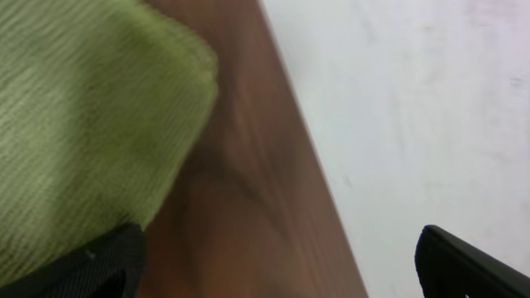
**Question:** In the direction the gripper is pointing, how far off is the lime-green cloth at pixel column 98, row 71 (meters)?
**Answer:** I'd say 0.041 m.

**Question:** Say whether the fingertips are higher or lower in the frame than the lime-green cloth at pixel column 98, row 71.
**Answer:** The fingertips are lower in the frame.

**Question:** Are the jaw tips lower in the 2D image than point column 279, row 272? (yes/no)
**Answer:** No.

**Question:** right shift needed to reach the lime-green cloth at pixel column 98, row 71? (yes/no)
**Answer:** no

